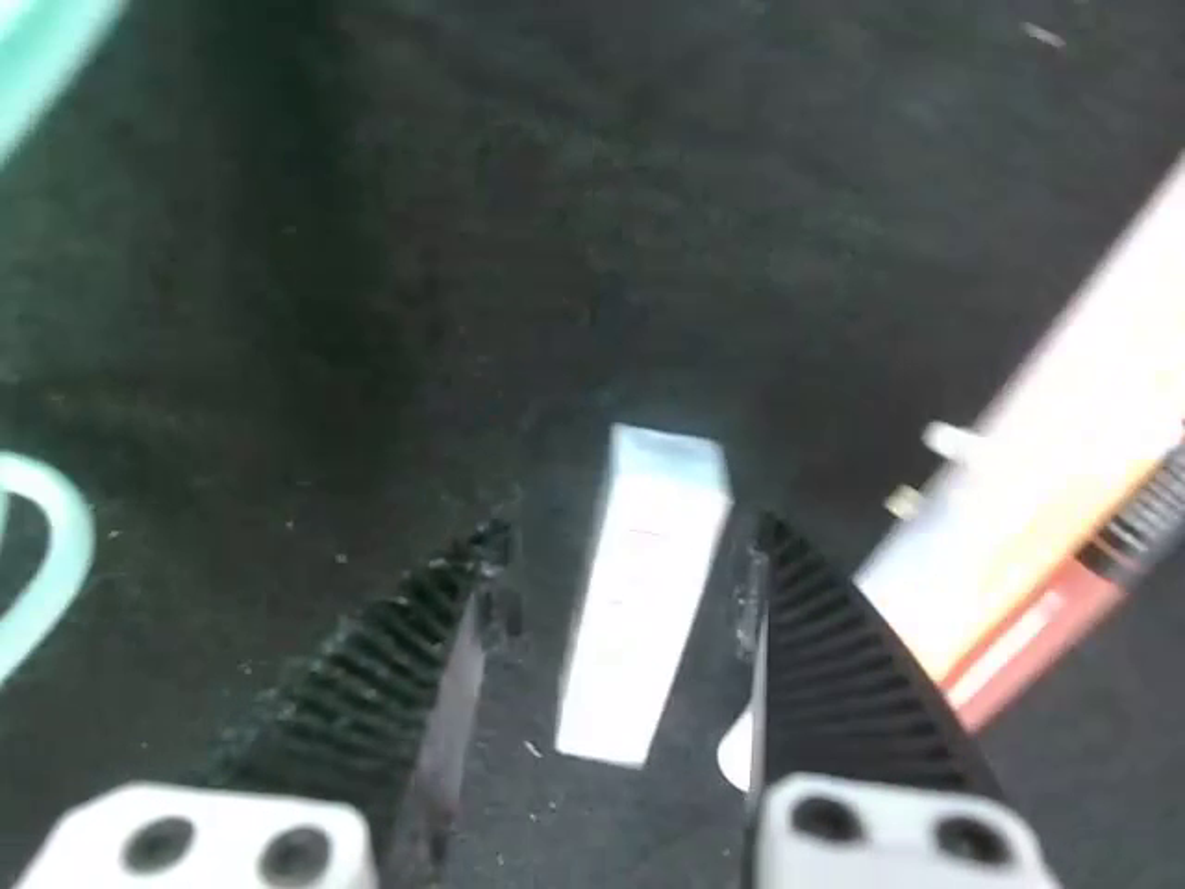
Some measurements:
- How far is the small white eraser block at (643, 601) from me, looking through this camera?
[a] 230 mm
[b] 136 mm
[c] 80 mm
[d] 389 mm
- b
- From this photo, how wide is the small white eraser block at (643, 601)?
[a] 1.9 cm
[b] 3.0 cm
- a
